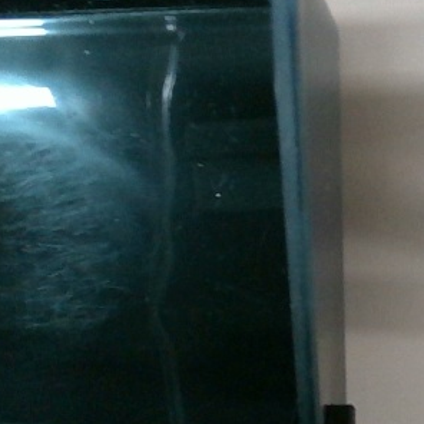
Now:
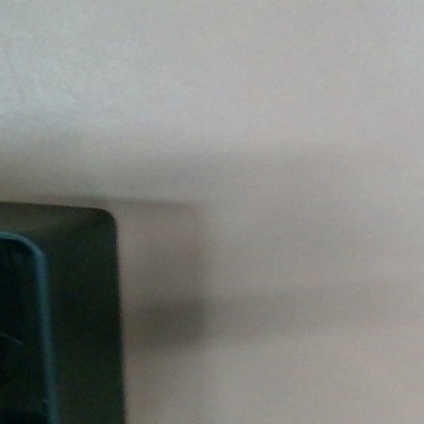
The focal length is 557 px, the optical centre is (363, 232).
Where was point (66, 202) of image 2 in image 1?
out of view
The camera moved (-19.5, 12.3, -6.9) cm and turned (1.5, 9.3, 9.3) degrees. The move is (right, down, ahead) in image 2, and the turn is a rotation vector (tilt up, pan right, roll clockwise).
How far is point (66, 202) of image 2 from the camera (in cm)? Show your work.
Same point in image 1: out of view, so can't triangulate
Depth by eye ≈ 37.0 cm
